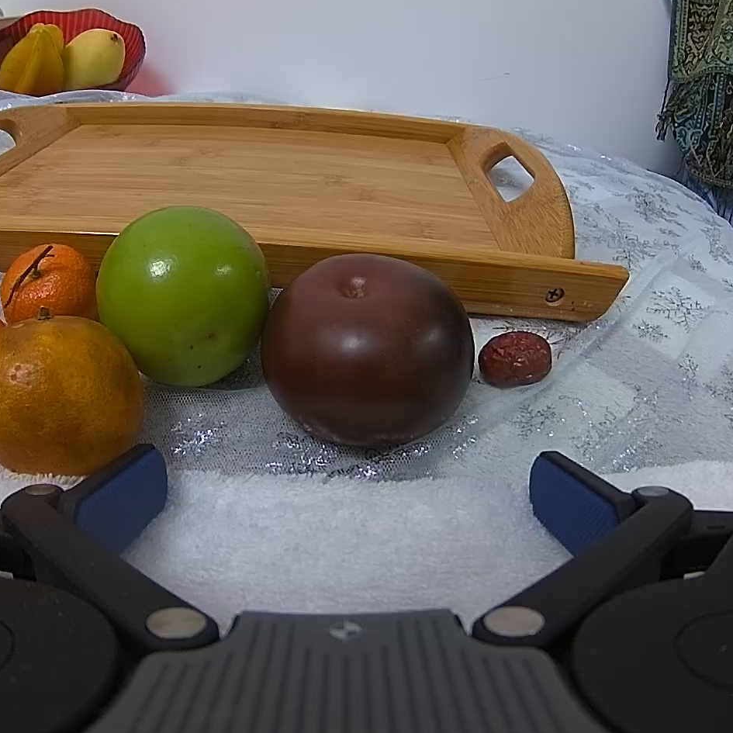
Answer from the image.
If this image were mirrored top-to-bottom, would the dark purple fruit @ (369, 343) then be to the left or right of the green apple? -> right
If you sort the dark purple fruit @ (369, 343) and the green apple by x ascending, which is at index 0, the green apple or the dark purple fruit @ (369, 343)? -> the green apple
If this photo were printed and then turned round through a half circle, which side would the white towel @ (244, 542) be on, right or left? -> right
